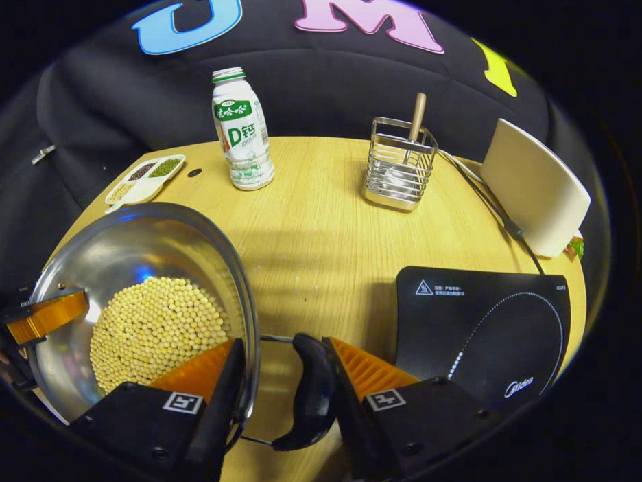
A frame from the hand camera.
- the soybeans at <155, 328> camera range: 0.143 meters.
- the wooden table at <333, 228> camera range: 0.248 meters.
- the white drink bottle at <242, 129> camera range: 0.216 meters.
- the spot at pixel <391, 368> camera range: 0.096 meters.
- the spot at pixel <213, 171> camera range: 0.336 meters.
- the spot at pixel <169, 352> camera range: 0.131 meters.
